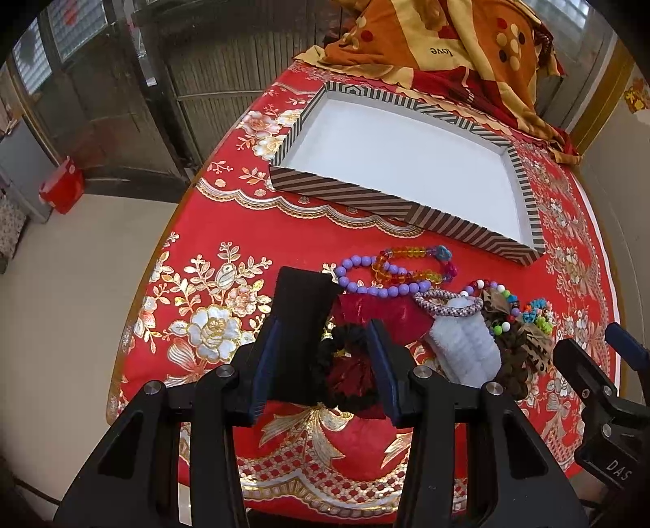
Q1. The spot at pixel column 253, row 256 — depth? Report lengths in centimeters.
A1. 23.1

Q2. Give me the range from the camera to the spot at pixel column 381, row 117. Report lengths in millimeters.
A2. 333

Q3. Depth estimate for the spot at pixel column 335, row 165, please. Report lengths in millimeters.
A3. 282

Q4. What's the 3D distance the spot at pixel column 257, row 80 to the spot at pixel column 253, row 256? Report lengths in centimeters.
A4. 83.5

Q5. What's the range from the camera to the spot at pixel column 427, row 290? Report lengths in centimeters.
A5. 20.4

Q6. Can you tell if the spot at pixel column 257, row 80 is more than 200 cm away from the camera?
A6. No.

